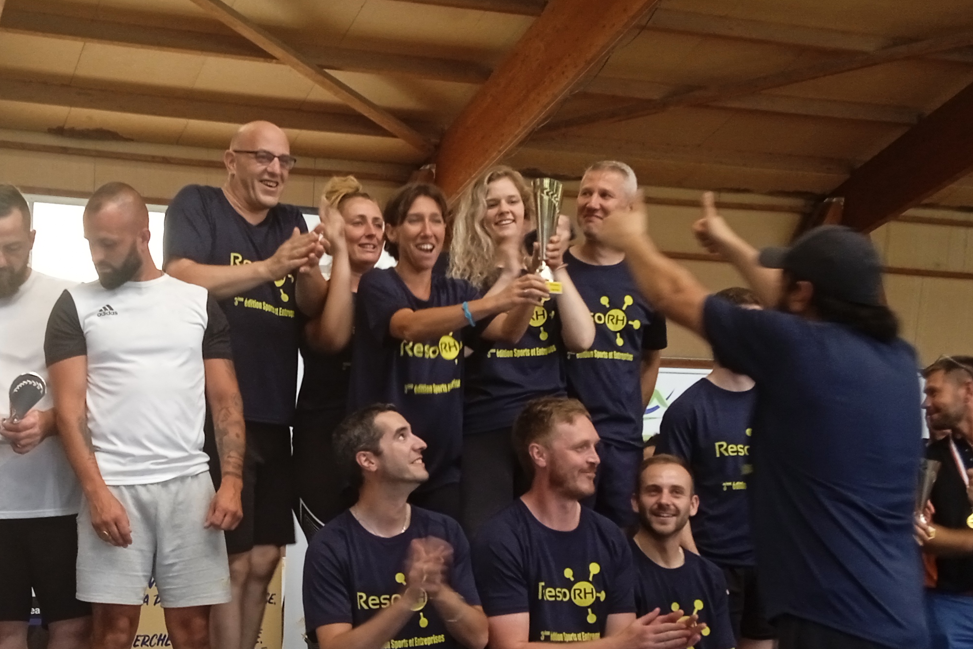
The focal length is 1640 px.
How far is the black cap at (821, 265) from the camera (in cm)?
346.0
